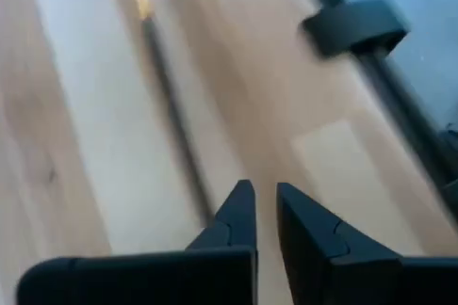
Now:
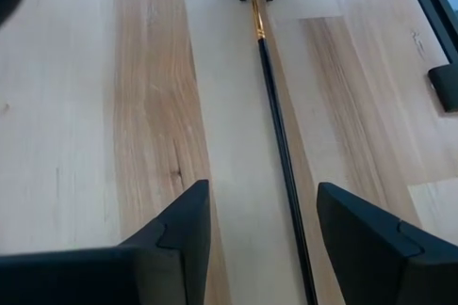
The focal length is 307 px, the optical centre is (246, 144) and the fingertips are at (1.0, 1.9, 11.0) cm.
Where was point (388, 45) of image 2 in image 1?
[259, 4]
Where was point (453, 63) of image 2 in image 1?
[326, 10]
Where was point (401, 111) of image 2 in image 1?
[278, 66]
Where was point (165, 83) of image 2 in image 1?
[24, 86]
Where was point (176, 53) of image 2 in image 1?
[33, 52]
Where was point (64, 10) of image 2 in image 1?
out of view
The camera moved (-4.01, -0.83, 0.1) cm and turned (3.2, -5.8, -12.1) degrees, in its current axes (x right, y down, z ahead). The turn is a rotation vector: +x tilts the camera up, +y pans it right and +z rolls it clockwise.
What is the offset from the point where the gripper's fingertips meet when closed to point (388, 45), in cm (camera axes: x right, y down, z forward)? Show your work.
In image 1: (259, 4)
Lens distortion: small
Without the rotation = (259, 4) rotated by (-3.2, 5.8, 12.1) degrees = (317, 31)
Shift in x = 317 - 388 = -71 px
Pixels from centre = 317 - 246 = 71 px
Depth = (focal length · move right - pixels from centre · move ahead) / shift = (307 · (-4.01) - 71 · 0.1) / (-71) = (-1231.07 - 7.1) / (-71) = -1238.17 / (-71) = 17.4 cm
Right of the camera = (x - centre x) · depth / focal length = (388 - 246) · 17.4 / 307 = 8.0 cm
Down from the camera = (y - centre y) · depth / focal length = (45 - 144) · 17.4 / 307 = -5.6 cm
From the fingertips = (right, down, depth) - fingertips = (8.0, -5.6, 17.4) - (1.0, 1.9, 11.0) = (7.0, -7.5, 6.4) cm
Between the fingers? no
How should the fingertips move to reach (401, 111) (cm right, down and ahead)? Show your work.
In image 1: (278, 66)
Lens distortion: small
Without the rotation = (278, 66) rotated by (-3.2, 5.8, 12.1) degrees = (323, 94)
Shift in x = 323 - 401 = -78 px
Pixels from centre = 323 - 246 = 77 px
Depth = (focal length · move right - pixels from centre · move ahead) / shift = (307 · (-4.01) - 77 · 0.1) / (-78) = (-1231.07 - 7.7) / (-78) = -1238.77 / (-78) = 15.9 cm
Right of the camera = (x - centre x) · depth / focal length = (401 - 246) · 15.9 / 307 = 8.0 cm
Down from the camera = (y - centre y) · depth / focal length = (111 - 144) · 15.9 / 307 = -1.7 cm
From the fingertips = (right, down, depth) - fingertips = (8.0, -1.7, 15.9) - (1.0, 1.9, 11.0) = (7.0, -3.6, 4.9) cm
Between the fingers? no
